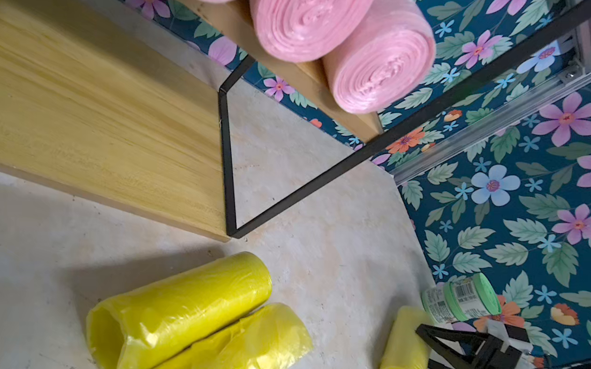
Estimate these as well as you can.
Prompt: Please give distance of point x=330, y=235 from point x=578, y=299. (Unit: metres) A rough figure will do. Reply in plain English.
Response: Measured point to point, point x=330, y=235 and point x=578, y=299 are 0.52 m apart.

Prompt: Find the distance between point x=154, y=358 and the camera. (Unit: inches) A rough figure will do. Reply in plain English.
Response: Point x=154, y=358 has a depth from the camera of 7 in.

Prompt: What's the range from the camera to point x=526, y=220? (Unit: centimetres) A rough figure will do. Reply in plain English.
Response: The range from the camera to point x=526, y=220 is 74 cm.

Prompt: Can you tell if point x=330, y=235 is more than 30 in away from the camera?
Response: no

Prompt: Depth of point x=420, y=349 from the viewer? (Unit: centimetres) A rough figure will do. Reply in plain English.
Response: The z-distance from the camera to point x=420, y=349 is 43 cm.

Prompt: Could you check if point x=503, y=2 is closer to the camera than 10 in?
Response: no

